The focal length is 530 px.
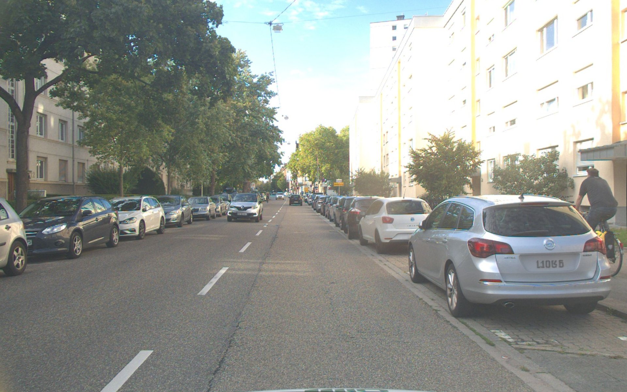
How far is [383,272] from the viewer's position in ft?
34.3

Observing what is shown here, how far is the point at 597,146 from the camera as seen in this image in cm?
2004

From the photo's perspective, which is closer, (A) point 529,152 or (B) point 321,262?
(B) point 321,262

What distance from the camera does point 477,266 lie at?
6.13 metres

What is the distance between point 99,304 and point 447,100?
4105cm

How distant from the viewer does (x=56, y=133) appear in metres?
40.8

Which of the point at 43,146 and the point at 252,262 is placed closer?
the point at 252,262

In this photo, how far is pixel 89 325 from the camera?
604 cm

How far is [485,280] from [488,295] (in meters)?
0.19

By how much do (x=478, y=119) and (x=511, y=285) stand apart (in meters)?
32.6

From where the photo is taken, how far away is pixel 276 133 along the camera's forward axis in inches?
2715

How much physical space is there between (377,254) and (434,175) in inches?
727

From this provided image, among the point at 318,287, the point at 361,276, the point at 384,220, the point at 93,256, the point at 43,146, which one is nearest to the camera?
the point at 318,287

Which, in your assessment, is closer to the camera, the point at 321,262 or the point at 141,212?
the point at 321,262

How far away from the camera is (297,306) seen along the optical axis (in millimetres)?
7395

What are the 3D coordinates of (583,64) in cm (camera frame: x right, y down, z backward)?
(1059, -488, -2107)

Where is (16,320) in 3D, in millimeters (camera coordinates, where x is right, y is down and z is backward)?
(-3559, 1435, -6207)

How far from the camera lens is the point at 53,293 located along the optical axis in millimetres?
7779

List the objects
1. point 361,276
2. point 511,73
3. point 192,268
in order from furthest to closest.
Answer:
point 511,73
point 192,268
point 361,276

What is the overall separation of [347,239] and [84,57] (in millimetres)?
9911

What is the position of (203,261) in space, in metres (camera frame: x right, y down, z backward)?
(-2.57, 1.48, -11.81)

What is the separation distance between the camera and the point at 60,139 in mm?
42041

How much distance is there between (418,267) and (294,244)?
25.5ft
